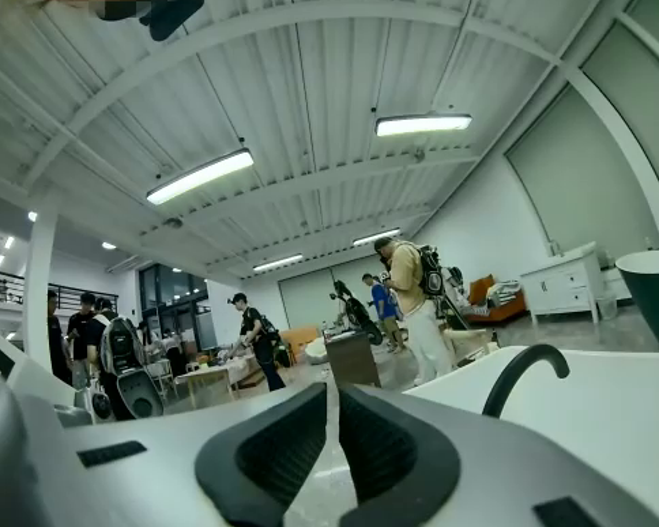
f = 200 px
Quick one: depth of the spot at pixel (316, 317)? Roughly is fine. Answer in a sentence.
From the lens, the spot at pixel (316, 317) is about 4.6 m away.

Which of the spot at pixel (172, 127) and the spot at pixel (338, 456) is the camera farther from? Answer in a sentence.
Of the spot at pixel (172, 127) and the spot at pixel (338, 456), the one farther from the camera is the spot at pixel (172, 127).

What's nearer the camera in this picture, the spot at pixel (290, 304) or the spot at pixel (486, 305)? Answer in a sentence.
Of the spot at pixel (290, 304) and the spot at pixel (486, 305), the one in front from the camera's view is the spot at pixel (486, 305).

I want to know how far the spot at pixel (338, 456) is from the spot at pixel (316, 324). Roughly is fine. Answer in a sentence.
As the crow flies, the spot at pixel (338, 456) to the spot at pixel (316, 324) is 3.5 m.

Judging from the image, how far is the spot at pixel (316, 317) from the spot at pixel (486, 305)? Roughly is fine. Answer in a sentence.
The straight-line distance between the spot at pixel (316, 317) and the spot at pixel (486, 305) is 3.4 m.

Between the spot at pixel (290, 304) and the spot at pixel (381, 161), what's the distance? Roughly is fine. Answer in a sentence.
The Euclidean distance from the spot at pixel (290, 304) to the spot at pixel (381, 161) measures 3.5 m.

